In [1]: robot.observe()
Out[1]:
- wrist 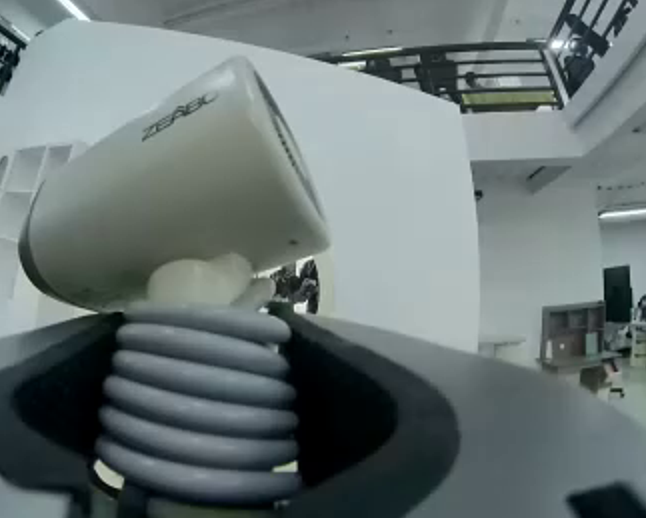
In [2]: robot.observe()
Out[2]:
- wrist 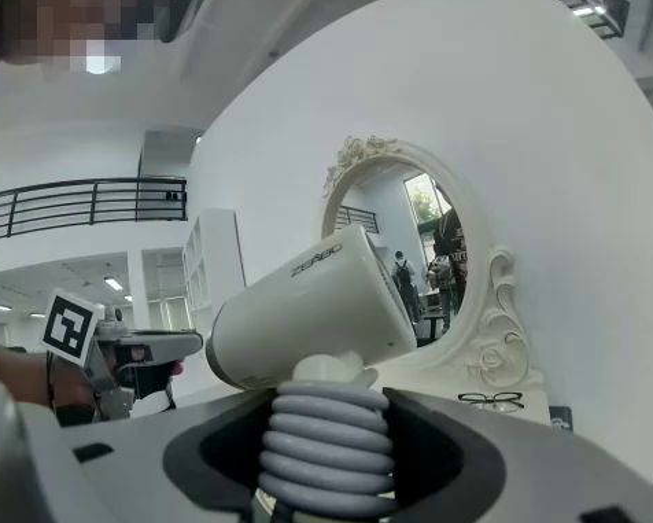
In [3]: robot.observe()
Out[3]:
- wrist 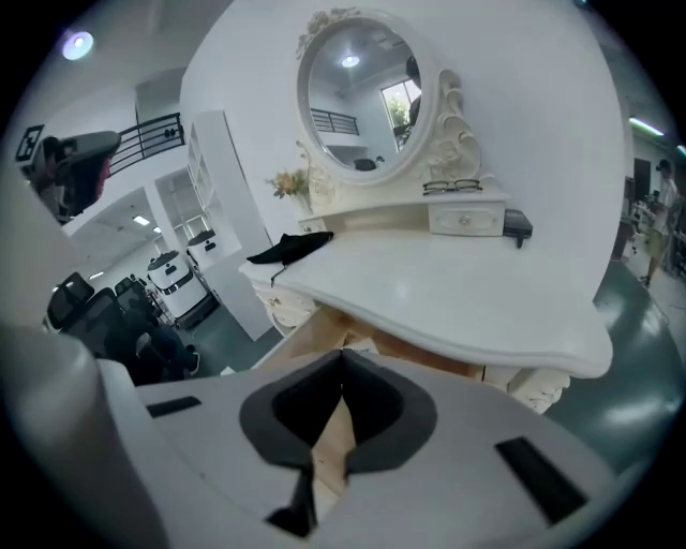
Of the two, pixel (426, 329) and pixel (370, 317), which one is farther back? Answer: I think pixel (370, 317).
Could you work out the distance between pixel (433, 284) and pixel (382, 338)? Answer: That's roughly 0.17 metres.
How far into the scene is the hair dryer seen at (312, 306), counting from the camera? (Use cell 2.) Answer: I'd say 0.09 metres.
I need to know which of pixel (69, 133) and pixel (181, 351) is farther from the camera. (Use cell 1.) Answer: Pixel (69, 133) is the more distant one.
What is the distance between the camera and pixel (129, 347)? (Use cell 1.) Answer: Looks like 0.08 metres.
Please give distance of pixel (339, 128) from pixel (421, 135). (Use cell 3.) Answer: ~0.31 metres
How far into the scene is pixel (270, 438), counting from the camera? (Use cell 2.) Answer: 0.07 metres.
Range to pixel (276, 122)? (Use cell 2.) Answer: I'd estimate 0.97 metres.
